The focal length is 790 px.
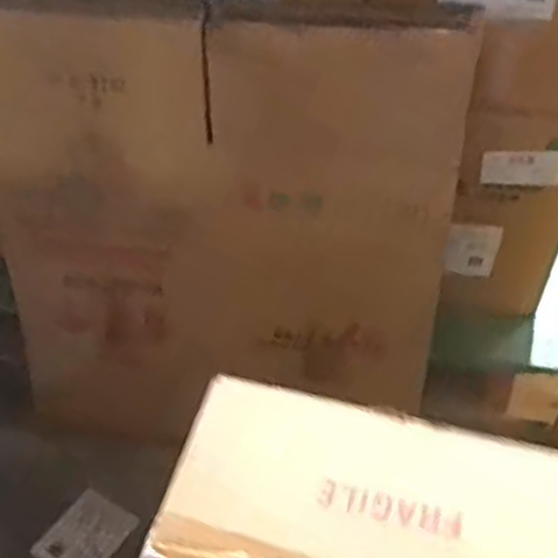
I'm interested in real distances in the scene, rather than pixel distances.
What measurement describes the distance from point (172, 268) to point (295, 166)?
18.0cm

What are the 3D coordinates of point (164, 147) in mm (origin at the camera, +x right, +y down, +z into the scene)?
(-109, -126, 751)

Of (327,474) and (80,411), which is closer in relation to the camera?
(327,474)

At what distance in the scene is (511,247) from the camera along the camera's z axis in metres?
0.88

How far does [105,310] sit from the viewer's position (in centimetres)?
88.1

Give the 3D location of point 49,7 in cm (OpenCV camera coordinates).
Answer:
(-20.7, -24.4, 70.4)

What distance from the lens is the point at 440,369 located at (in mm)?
976

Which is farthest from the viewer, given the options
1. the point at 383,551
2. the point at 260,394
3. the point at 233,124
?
the point at 233,124

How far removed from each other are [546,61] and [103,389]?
591 mm

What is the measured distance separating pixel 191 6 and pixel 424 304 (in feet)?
1.24

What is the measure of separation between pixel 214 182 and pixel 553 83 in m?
0.33

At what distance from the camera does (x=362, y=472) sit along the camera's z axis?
43.4cm

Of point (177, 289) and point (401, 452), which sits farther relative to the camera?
point (177, 289)

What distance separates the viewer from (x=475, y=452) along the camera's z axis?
17.53 inches

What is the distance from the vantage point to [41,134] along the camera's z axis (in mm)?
764

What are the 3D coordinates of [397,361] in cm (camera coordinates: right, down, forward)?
(13.1, 9.1, 86.8)

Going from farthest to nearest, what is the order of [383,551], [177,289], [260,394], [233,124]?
[177,289]
[233,124]
[260,394]
[383,551]

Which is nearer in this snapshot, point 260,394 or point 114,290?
point 260,394

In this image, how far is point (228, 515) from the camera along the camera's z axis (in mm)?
427

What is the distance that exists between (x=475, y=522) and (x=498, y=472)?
0.03 metres

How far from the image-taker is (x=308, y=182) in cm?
76.8

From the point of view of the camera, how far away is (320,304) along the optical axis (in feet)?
2.71

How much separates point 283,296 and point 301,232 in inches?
3.11
